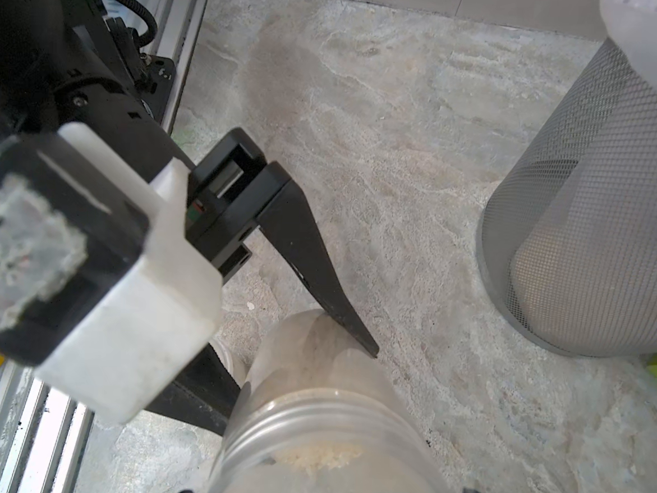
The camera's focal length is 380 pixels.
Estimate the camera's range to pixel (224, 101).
Roughly 502 millimeters.
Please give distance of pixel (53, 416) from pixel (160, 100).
Roughly 351 millimeters.
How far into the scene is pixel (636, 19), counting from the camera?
Roughly 187 millimeters.
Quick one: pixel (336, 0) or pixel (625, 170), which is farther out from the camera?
Pixel (336, 0).
